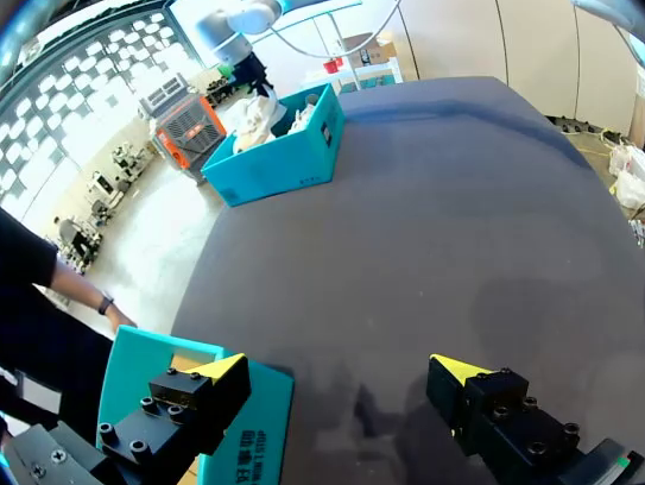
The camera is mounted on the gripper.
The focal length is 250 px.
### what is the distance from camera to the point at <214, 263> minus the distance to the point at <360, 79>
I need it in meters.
-1.39 m

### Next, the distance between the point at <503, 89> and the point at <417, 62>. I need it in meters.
1.50 m

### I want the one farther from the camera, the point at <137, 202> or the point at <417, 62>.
the point at <137, 202>

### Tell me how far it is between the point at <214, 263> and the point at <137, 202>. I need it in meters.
5.91 m

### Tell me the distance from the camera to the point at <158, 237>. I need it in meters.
2.84 m

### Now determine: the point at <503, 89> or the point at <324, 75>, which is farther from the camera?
the point at <324, 75>

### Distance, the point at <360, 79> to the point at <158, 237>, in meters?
3.00 m

